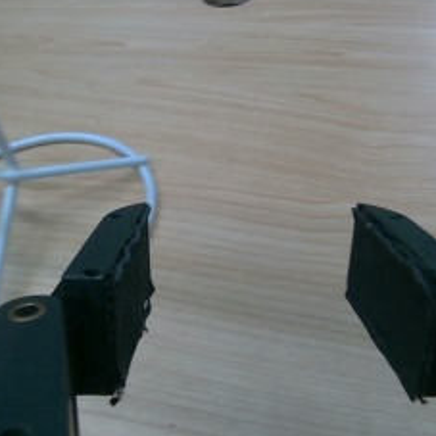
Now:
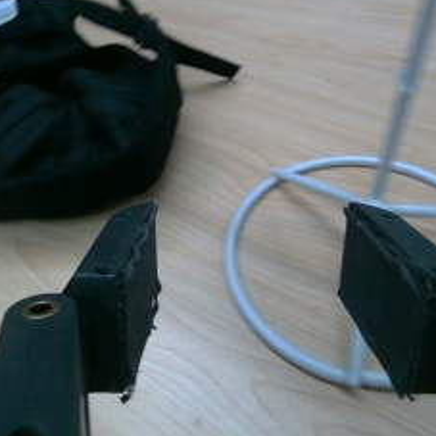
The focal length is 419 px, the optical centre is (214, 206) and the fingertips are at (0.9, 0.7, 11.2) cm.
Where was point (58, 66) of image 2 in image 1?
out of view
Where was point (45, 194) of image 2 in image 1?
out of view
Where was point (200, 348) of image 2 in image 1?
out of view
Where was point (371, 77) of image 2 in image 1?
[78, 63]
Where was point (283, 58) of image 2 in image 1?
[1, 58]
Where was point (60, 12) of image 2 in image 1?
out of view
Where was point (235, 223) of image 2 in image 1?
out of view
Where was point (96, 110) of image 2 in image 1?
out of view
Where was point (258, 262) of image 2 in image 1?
out of view
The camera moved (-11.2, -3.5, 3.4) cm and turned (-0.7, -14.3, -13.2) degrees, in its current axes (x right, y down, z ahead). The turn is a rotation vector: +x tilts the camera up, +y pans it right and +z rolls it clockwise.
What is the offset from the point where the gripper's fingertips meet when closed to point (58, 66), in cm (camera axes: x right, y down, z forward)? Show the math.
In image 1: out of view, so can't triangulate
Estimated depth ≈ 31.7 cm
Right of the camera = (x - centre x) × depth / focal length = (58 - 214) × 31.7 / 419 = -11.8 cm
Down from the camera = (y - centre y) × depth / focal length = (66 - 206) × 31.7 / 419 = -10.6 cm
From the fingertips = (right, down, depth) - fingertips = (-11.8, -10.6, 31.7) - (0.9, 0.7, 11.2) = (-12.7, -11.3, 20.5) cm
Between the fingers? no
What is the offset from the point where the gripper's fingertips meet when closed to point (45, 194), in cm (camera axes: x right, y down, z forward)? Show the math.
In image 1: out of view, so can't triangulate
Estimated depth ≈ 21.5 cm
Right of the camera = (x - centre x) × depth / focal length = (45 - 214) × 21.5 / 419 = -8.7 cm
Down from the camera = (y - centre y) × depth / focal length = (194 - 206) × 21.5 / 419 = -0.6 cm
From the fingertips = (right, down, depth) - fingertips = (-8.7, -0.6, 21.5) - (0.9, 0.7, 11.2) = (-9.6, -1.3, 10.3) cm
Between the fingers? no
